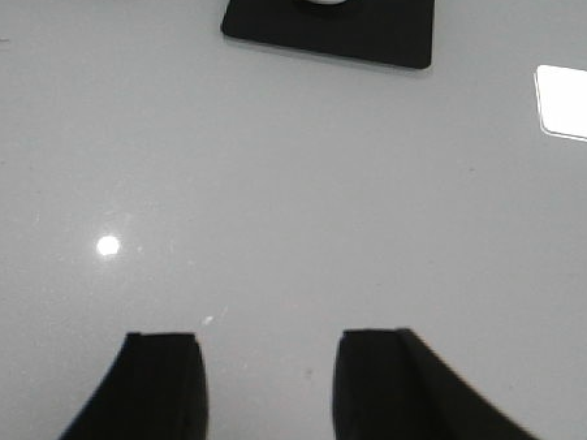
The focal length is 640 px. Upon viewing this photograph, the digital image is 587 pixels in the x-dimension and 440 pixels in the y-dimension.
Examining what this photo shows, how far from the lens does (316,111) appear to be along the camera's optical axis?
459mm

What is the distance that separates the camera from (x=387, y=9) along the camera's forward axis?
53.0 centimetres

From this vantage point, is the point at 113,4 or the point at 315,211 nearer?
the point at 315,211

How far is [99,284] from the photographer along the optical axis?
0.360 meters

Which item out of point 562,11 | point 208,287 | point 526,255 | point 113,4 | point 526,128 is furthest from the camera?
point 562,11

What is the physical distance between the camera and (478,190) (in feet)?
1.416

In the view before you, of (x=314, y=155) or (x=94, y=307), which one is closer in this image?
(x=94, y=307)

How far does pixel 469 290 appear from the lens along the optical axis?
1.268ft

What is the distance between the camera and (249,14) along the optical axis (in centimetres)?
50.8

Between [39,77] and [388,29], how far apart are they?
270mm

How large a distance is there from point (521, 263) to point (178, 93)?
25.5 cm

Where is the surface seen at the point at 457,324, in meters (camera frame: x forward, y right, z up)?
(0.372, 0.093, -0.059)

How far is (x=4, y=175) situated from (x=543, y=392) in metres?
0.340

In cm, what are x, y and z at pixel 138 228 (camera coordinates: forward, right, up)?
(38.5, -9.4, -0.5)

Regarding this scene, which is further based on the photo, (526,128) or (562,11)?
(562,11)

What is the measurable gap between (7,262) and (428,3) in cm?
38.8

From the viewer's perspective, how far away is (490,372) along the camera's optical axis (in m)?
0.358

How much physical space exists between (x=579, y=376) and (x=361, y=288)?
0.410 feet

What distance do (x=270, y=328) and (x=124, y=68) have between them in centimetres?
22.9

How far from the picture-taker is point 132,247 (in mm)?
377

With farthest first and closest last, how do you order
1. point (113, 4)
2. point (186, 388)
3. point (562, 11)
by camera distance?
1. point (562, 11)
2. point (113, 4)
3. point (186, 388)

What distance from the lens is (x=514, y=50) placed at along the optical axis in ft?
1.708

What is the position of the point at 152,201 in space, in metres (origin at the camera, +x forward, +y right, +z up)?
(0.397, -0.088, 0.012)
